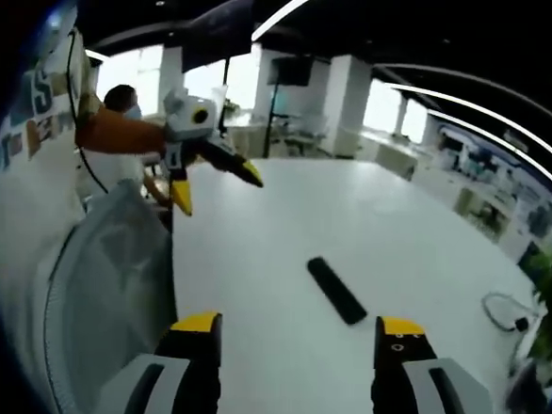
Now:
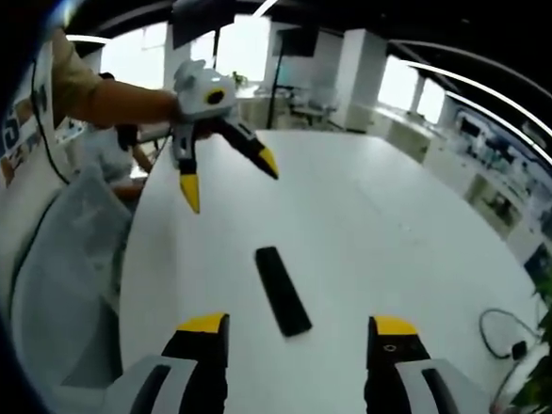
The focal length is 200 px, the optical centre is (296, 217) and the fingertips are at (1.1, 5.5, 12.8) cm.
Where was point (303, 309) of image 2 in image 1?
[357, 302]
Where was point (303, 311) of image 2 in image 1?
[357, 303]
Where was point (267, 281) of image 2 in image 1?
[324, 283]
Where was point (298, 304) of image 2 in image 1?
[352, 297]
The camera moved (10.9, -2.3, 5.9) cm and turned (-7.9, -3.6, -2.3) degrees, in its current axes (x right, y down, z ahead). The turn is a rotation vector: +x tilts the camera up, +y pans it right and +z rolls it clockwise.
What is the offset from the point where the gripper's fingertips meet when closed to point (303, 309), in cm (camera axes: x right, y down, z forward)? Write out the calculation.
Same point in image 1: (357, 302)
Lens distortion: too large to triangulate
Depth ≈ 25.4 cm
Right of the camera ≈ 1.1 cm
Down from the camera ≈ 12.6 cm
Offset = (right, down, depth) - fingertips = (1.1, 12.6, 25.4) - (1.1, 5.5, 12.8) = (0.0, 7.1, 12.6) cm
Between the fingers? no
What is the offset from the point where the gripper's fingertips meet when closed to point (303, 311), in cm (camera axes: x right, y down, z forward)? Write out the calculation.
Same point in image 1: (357, 303)
Lens distortion: too large to triangulate
Depth ≈ 25.1 cm
Right of the camera ≈ 1.0 cm
Down from the camera ≈ 12.8 cm
Offset = (right, down, depth) - fingertips = (1.0, 12.8, 25.1) - (1.1, 5.5, 12.8) = (-0.1, 7.3, 12.3) cm
Between the fingers? no
